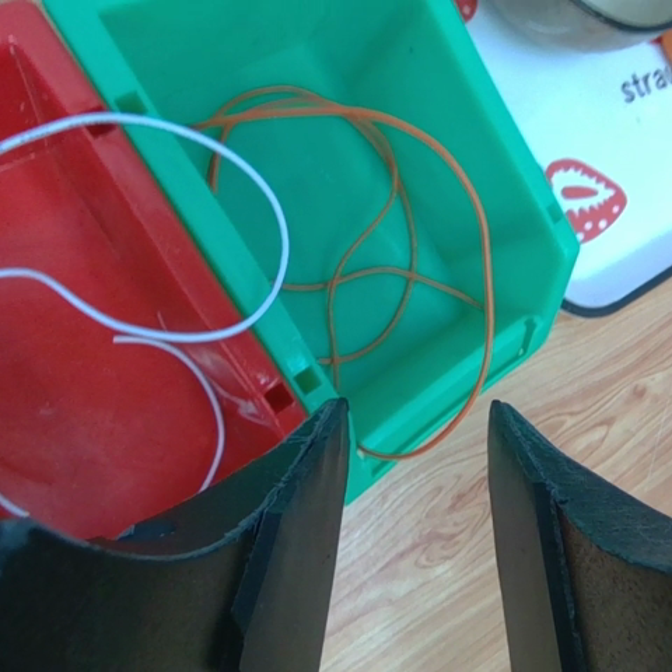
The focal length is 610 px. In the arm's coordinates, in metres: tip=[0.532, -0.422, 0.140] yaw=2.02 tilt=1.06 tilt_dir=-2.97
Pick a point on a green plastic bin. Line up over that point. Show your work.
Green plastic bin: at (172, 55)
Spot straight below the gripper: (294, 414)
Gap right in the image ≈ -0.058 m
Gap up in the image ≈ 0.119 m
Image right, in the arm's axes = (cos(yaw), sin(yaw)) = (cos(2.02), sin(2.02)) = (-0.434, 0.901)
Image up, in the arm's axes = (-sin(yaw), cos(yaw)) = (-0.901, -0.434)
Move = gap right × image right + gap up × image up = -0.058 × (-0.434, 0.901) + 0.119 × (-0.901, -0.434) = (-0.082, -0.104) m
Goal = tip + move = (0.532, -0.422) + (-0.082, -0.104) = (0.450, -0.526) m
Distance to move = √((-0.082)² + (-0.104)²) = 0.132 m
Lined up already (within 0.02 m)? 0.132 ≥ 0.02, so no
